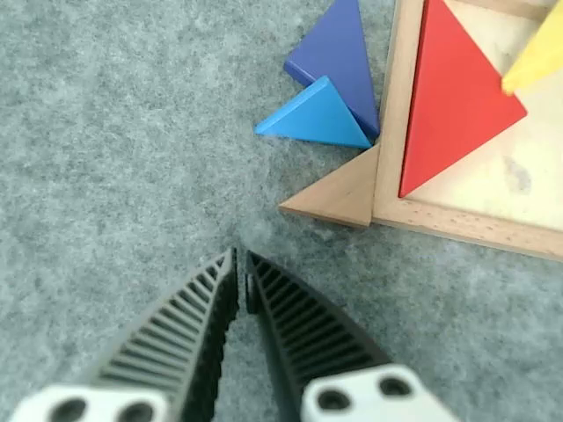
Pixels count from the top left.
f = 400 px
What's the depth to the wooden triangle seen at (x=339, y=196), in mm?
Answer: 152 mm
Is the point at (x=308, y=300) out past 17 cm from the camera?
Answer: no
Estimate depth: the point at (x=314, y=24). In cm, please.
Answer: 16.8 cm
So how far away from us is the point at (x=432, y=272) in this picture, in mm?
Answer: 153 mm
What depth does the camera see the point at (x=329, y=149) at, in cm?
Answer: 15.9 cm
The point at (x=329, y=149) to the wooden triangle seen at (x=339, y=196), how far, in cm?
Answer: 2.1 cm
